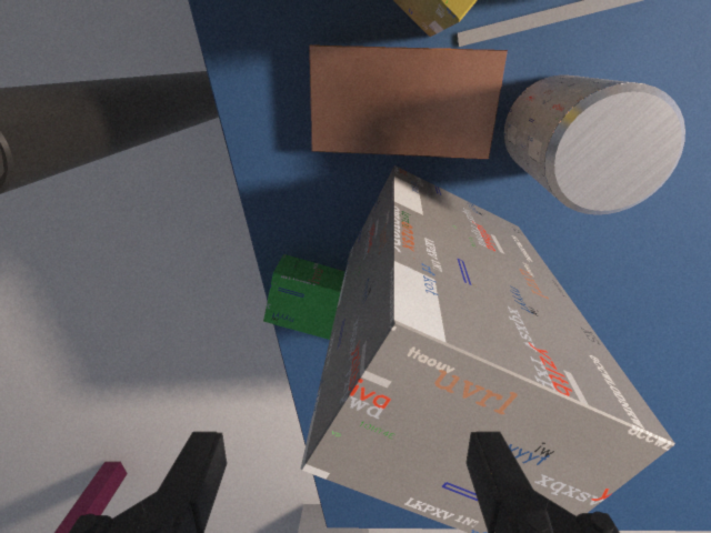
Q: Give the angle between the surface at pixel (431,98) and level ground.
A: Approx. 0°.
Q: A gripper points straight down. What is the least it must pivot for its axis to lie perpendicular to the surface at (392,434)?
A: Approx. 0°.
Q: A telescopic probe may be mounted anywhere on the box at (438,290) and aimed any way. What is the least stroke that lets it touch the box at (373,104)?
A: Approx. 1.4 cm.
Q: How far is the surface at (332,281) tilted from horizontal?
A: Approx. 90°.
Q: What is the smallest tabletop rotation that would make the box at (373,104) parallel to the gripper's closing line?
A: Approx. 1°.
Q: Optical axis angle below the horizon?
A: Approx. 62°.
